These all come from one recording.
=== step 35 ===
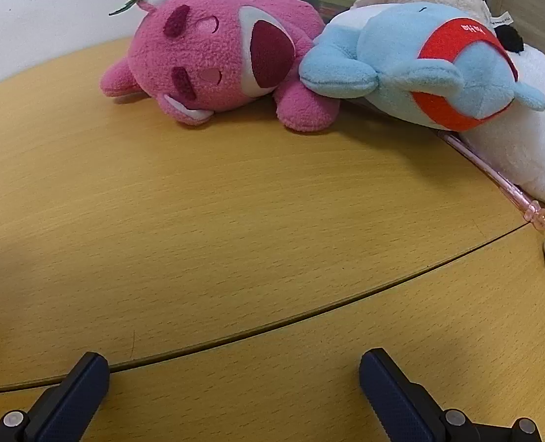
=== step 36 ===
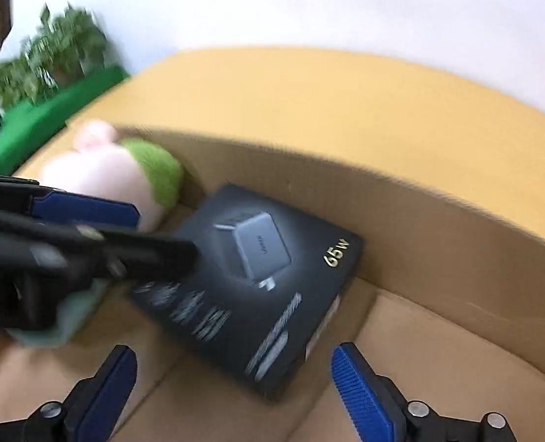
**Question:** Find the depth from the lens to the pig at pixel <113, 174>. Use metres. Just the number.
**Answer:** 0.169

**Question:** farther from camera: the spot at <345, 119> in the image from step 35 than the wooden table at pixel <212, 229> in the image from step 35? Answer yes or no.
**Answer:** yes

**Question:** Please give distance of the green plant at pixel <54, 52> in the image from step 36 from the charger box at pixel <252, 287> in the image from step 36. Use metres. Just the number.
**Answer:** 1.033

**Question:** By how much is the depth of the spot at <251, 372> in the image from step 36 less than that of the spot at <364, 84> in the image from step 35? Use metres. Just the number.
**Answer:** 0.064

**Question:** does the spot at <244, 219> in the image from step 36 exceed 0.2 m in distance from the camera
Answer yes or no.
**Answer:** no

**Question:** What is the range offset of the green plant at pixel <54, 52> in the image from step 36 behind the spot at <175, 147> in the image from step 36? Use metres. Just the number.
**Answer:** 0.474

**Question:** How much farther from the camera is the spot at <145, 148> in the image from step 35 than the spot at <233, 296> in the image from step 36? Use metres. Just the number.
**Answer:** 0.071

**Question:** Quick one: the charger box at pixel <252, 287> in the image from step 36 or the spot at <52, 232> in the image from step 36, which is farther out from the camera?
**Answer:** charger box at pixel <252, 287> in the image from step 36

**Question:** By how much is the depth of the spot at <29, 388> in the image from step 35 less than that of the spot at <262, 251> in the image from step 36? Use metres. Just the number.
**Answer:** 0.068

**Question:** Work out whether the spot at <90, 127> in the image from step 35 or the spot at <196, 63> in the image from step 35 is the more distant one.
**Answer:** spot at <90, 127> in the image from step 35

